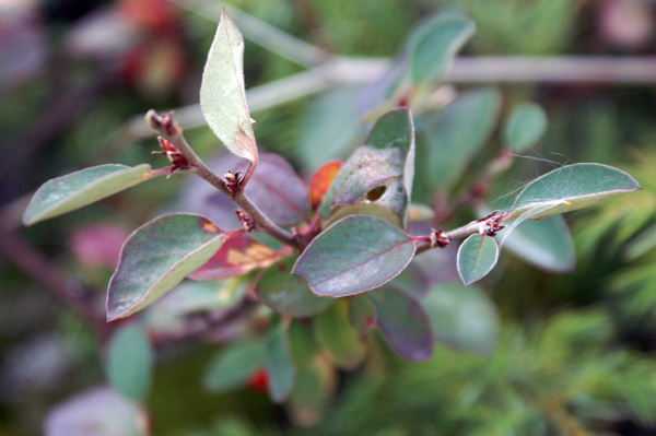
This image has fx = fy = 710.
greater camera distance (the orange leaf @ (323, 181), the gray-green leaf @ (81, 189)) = orange leaf
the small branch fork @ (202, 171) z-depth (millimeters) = 99
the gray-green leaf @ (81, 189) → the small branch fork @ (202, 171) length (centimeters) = 1.6
